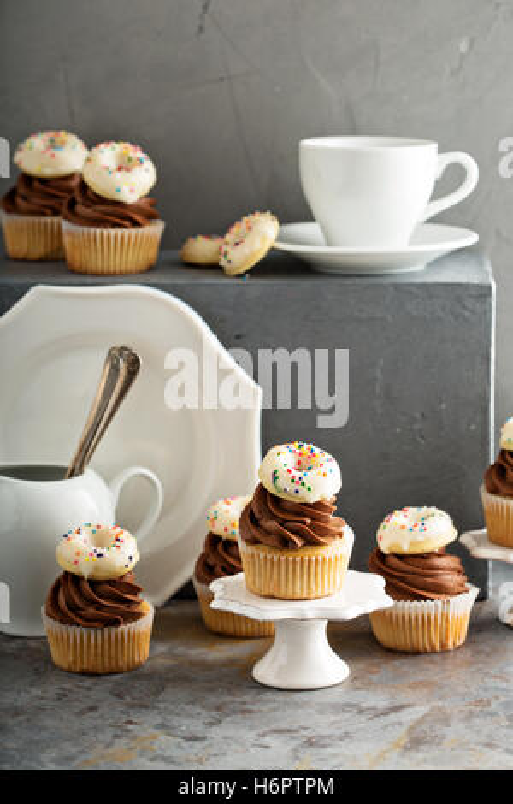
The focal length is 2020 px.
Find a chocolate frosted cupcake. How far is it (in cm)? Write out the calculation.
Location: (294, 526)
Opposite edges: (293, 599), (298, 442)
Size in pixels = sqrt((298 - 293)**2 + (599 - 442)**2) = 157 px
Real size ~ 10.0 cm
Depth = focal length * real size / size in pixels = 2020 * 10.0 / 157 = 128.7 cm
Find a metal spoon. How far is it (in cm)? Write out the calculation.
Location: (105, 402)
Opposite edges: (72, 476), (129, 348)
Size in pixels = sqrt((129 - 72)**2 + (476 - 348)**2) = 140 px
Real size ~ 9.7 cm
Depth = focal length * real size / size in pixels = 2020 * 9.7 / 140 = 140.0 cm
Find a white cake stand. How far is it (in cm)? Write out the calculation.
Location: (301, 628)
Opposite edges: (212, 608), (392, 603)
Size in pixels = sqrt((392 - 212)**2 + (608 - 603)**2) = 180 px
Real size ~ 11.6 cm
Depth = focal length * real size / size in pixels = 2020 * 11.6 / 180 = 130.2 cm
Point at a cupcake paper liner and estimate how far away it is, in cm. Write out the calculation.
Location: (296, 570)
Opposite edges: (245, 572), (346, 567)
Size in pixels = sqrt((346 - 245)**2 + (572 - 567)**2) = 101 px
Real size ~ 6.4 cm
Depth = focal length * real size / size in pixels = 2020 * 6.4 / 101 = 128.0 cm
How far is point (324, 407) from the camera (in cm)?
142.7
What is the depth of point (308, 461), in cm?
128.9
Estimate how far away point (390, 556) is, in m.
1.347
